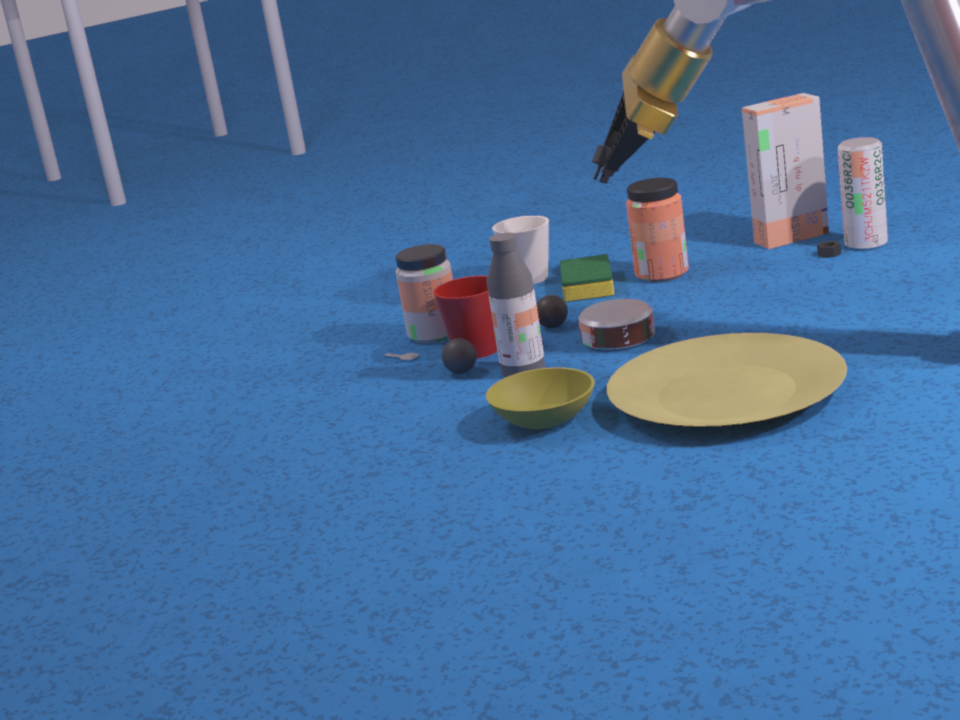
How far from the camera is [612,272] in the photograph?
1.965 m

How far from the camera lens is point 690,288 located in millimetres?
1859

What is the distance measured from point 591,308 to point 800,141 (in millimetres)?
402

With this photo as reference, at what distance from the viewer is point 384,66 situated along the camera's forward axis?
3.814 m

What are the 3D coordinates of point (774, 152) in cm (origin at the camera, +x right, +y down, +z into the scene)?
(37.5, -26.4, 191.7)

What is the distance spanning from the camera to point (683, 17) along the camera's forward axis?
1646 millimetres

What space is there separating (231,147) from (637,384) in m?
1.775

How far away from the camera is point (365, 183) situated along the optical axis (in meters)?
2.648

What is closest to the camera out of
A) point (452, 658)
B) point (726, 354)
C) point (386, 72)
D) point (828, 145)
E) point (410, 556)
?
point (452, 658)

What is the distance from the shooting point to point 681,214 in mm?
1883

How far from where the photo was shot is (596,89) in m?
3.118

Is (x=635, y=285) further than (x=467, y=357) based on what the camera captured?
Yes

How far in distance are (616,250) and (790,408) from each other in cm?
65.2

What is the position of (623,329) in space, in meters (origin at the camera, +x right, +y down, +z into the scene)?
(0.160, -0.034, 1.684)

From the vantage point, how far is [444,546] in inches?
51.89

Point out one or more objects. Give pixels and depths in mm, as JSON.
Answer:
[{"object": "bowl", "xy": [541, 395], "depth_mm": 1580}, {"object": "can", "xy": [862, 193], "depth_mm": 1861}]

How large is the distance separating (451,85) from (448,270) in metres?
1.697

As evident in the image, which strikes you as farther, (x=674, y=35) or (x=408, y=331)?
(x=408, y=331)
